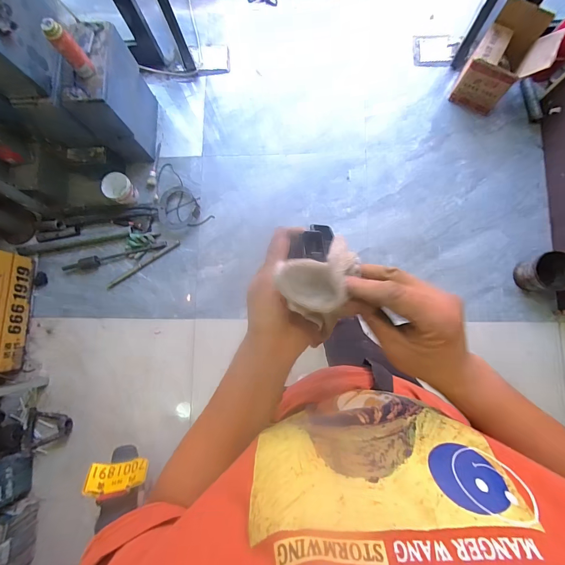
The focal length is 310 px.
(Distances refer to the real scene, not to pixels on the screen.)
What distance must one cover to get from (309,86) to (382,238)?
822 millimetres

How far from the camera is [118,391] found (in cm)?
139.7

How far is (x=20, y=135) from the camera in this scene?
1.209 m

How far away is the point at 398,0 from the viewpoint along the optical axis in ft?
5.004

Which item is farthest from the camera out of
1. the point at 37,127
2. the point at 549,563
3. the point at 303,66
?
the point at 303,66

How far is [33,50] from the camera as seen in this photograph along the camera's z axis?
3.183ft

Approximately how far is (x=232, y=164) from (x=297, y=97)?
465 millimetres

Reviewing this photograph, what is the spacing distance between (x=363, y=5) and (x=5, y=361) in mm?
2334

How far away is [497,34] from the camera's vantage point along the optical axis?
3.896ft

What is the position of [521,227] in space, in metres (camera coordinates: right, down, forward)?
(1.069, -0.246, 1.386)

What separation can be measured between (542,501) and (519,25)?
1632mm

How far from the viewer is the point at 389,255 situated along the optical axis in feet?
4.642

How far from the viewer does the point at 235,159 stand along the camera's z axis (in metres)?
1.449

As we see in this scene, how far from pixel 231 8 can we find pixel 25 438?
7.172 ft

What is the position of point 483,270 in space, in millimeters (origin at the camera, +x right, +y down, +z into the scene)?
(899, -55, 1387)

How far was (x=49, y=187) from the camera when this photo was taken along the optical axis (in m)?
1.347

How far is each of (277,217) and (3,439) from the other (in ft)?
4.936

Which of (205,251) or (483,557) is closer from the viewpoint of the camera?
(483,557)

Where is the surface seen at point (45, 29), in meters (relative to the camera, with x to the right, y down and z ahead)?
(-0.680, -0.728, 0.891)

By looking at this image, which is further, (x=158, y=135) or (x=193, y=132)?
(x=193, y=132)

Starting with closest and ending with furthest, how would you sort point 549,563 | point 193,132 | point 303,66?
1. point 549,563
2. point 303,66
3. point 193,132

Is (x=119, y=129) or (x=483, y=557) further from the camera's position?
(x=119, y=129)

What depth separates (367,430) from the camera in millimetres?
255
